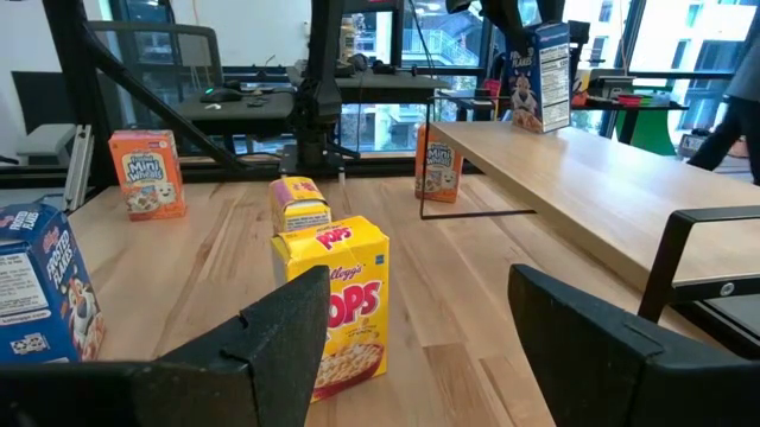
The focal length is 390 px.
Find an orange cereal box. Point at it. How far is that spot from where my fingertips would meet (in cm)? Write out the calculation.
Where the fingertips would meet: at (425, 279), depth ≈ 10.9 cm
Orange cereal box: at (144, 148), depth ≈ 52.1 cm
Forward = object depth − fingertip depth = 52.1 − 10.9 = 41.2 cm
Right of the fingertips ≈ -34.3 cm
Down from the fingertips ≈ -10.7 cm
Distance = √(forward² + right² + down²) = √(41.2² + (-34.3)² + (-10.7)²) = 54.7 cm
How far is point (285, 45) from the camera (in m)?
3.209
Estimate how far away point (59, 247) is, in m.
0.283
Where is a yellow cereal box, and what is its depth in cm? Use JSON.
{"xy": [344, 244], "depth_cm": 25.3}
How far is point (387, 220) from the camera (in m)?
0.588
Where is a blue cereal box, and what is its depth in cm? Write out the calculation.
Position in the image: (537, 78)
Opposite edges: (506, 79), (569, 77)
Apparent size = √((569 − 506)² + (79 − 77)²) = 63 px
Actual size ≈ 7.7 cm
Distance = focal length × actual size ÷ apparent size = 390 × 7.7 ÷ 63 = 47.7 cm
